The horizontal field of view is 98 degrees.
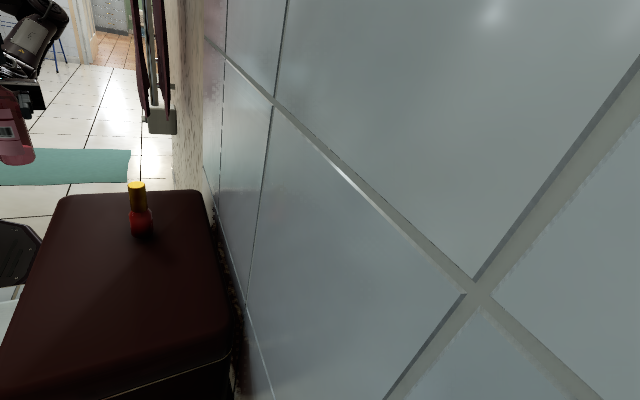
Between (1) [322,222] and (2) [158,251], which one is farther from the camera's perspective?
(2) [158,251]

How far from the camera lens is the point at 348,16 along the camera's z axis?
4.07 inches

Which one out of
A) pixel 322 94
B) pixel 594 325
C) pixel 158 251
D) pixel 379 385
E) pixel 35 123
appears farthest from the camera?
pixel 35 123

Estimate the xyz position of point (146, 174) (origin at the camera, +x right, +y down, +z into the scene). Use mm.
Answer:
(-1110, -163, 1768)

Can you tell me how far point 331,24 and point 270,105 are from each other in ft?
0.252

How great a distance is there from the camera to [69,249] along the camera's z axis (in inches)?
12.14

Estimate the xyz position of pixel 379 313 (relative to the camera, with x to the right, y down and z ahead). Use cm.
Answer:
(2.1, 4.1, 9.9)

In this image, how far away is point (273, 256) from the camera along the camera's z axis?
195mm

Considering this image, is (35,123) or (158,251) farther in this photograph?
(35,123)

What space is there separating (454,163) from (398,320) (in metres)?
0.054

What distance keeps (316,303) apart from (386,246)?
0.216 ft

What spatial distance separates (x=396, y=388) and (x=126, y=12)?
7963mm

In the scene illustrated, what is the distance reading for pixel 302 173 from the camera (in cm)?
14.6

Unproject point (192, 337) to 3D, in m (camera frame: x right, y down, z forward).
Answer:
(-0.120, 0.129, 0.260)

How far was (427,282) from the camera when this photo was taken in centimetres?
8.0

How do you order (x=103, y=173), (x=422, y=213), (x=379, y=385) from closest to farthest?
(x=422, y=213), (x=379, y=385), (x=103, y=173)

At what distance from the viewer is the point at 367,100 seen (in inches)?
3.83

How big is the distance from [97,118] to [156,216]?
8.419 feet

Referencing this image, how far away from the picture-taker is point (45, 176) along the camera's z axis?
5.019 feet

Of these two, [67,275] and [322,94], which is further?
[67,275]

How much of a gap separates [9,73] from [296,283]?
75.3cm

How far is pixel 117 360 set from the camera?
0.758 feet

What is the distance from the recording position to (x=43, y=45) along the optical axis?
71.2 centimetres
